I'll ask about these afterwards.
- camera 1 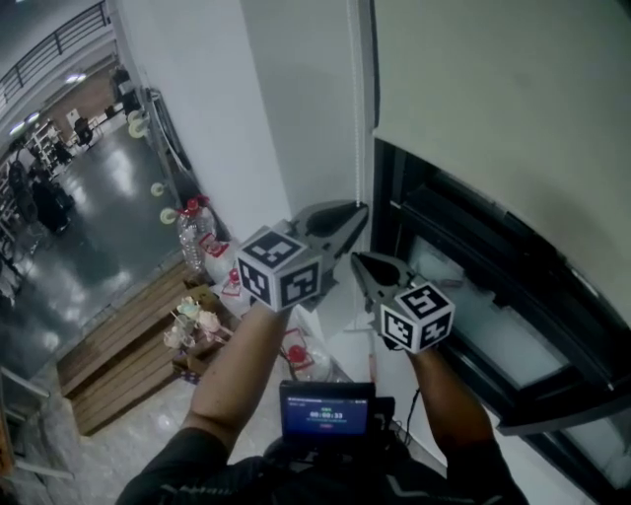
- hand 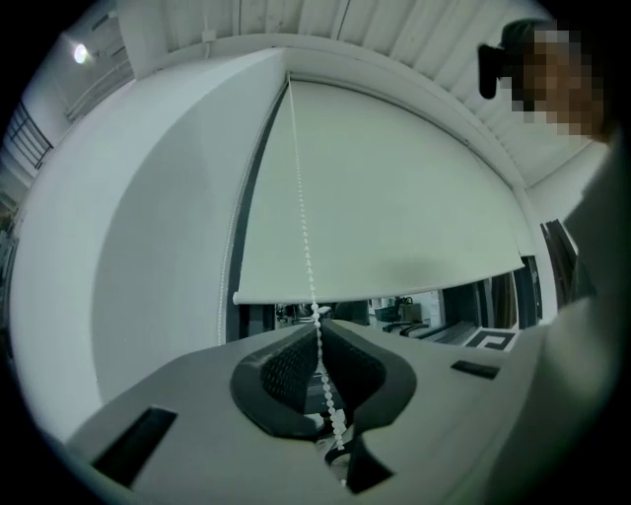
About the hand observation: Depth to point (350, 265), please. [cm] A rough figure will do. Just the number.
28
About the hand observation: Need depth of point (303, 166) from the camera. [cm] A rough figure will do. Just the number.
35
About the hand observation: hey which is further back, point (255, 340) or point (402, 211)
point (402, 211)
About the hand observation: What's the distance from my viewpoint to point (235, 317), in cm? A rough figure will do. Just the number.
25
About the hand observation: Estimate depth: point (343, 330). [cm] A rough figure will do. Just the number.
9
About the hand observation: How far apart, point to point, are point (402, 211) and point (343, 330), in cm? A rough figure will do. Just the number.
37
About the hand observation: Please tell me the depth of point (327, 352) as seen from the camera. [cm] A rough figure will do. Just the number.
9
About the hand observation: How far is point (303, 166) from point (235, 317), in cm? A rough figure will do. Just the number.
38
